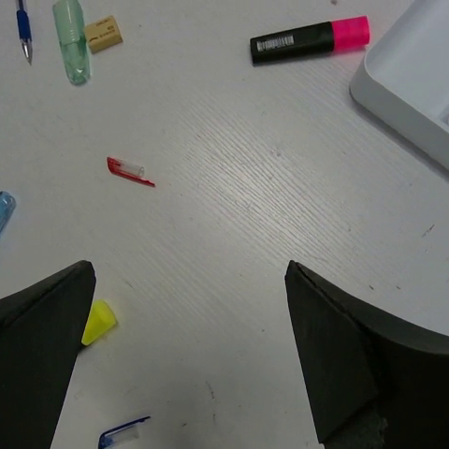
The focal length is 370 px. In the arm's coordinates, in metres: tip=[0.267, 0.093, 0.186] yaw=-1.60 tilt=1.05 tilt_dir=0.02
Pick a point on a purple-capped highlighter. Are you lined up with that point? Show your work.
Purple-capped highlighter: at (345, 35)
Spot straight below the gripper: (215, 280)
Gap right in the picture ≈ 0.116 m
Gap up in the picture ≈ 0.215 m
Picture right, in the arm's axes = (cos(yaw), sin(yaw)) = (cos(-1.60), sin(-1.60)) = (-0.029, -1.000)
Picture up, in the arm's axes = (-sin(yaw), cos(yaw)) = (1.000, -0.029)
Move = gap right × picture right + gap up × picture up = 0.116 × (-0.029, -1.000) + 0.215 × (1.000, -0.029) = (0.212, -0.122) m
Goal = tip + move = (0.267, 0.093) + (0.212, -0.122) = (0.479, -0.029) m
Distance to move = √(0.212² + (-0.122)²) = 0.245 m
Lined up (within 0.02 m)? 0.245 ≥ 0.02, so no
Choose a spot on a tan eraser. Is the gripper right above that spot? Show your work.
Tan eraser: at (102, 35)
Spot straight below the gripper: (215, 280)
Gap right in the picture ≈ -0.109 m
Gap up in the picture ≈ 0.231 m
Picture right, in the arm's axes = (cos(yaw), sin(yaw)) = (cos(-1.60), sin(-1.60)) = (-0.029, -1.000)
Picture up, in the arm's axes = (-sin(yaw), cos(yaw)) = (1.000, -0.029)
Move = gap right × picture right + gap up × picture up = -0.109 × (-0.029, -1.000) + 0.231 × (1.000, -0.029) = (0.234, 0.102) m
Goal = tip + move = (0.267, 0.093) + (0.234, 0.102) = (0.501, 0.195) m
Distance to move = √(0.234² + 0.102²) = 0.255 m
Lined up (within 0.02 m)? 0.255 ≥ 0.02, so no
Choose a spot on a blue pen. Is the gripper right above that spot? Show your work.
Blue pen: at (22, 18)
Spot straight below the gripper: (215, 280)
Gap right in the picture ≈ -0.196 m
Gap up in the picture ≈ 0.259 m
Picture right, in the arm's axes = (cos(yaw), sin(yaw)) = (cos(-1.60), sin(-1.60)) = (-0.029, -1.000)
Picture up, in the arm's axes = (-sin(yaw), cos(yaw)) = (1.000, -0.029)
Move = gap right × picture right + gap up × picture up = -0.196 × (-0.029, -1.000) + 0.259 × (1.000, -0.029) = (0.265, 0.188) m
Goal = tip + move = (0.267, 0.093) + (0.265, 0.188) = (0.532, 0.281) m
Distance to move = √(0.265² + 0.188²) = 0.325 m
Lined up (within 0.02 m)? 0.325 ≥ 0.02, so no
